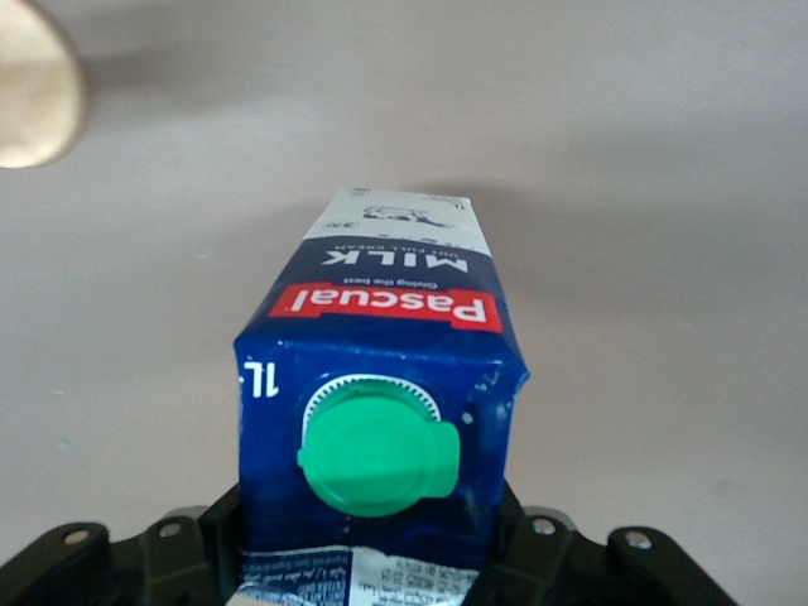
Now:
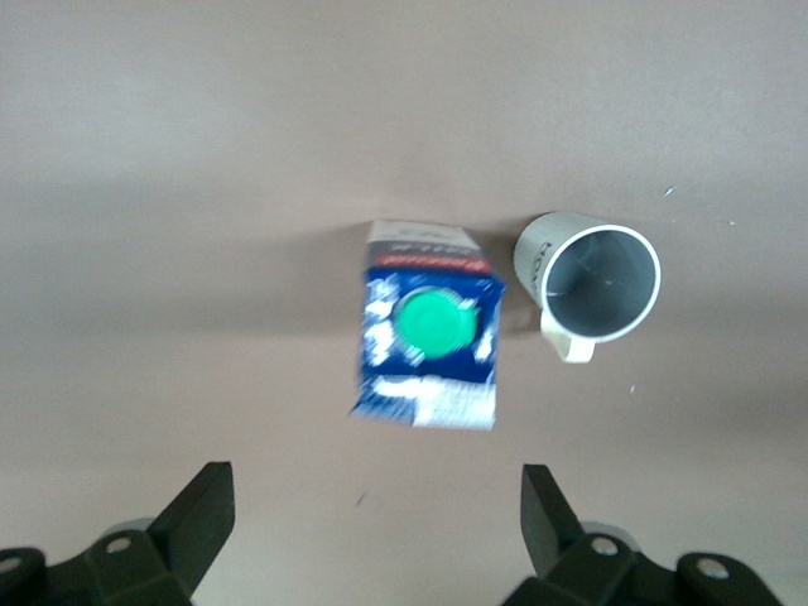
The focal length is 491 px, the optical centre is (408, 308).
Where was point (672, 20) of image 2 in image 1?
out of view
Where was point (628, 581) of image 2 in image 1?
on the gripper
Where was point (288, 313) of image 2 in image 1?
[667, 284]
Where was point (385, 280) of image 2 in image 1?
moved
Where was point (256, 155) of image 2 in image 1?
[649, 107]
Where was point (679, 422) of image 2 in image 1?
out of view
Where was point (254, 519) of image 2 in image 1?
[602, 514]
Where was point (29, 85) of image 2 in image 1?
[405, 65]
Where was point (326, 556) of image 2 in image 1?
hidden
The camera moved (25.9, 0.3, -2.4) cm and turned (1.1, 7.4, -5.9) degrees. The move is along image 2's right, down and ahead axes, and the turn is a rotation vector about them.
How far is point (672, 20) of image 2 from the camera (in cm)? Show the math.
Same point in image 1: out of view, so can't triangulate
Depth ≈ 36.8 cm
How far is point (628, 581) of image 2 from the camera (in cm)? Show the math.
Same point in image 1: it moves with the camera, so can't triangulate
Depth ≈ 9.6 cm
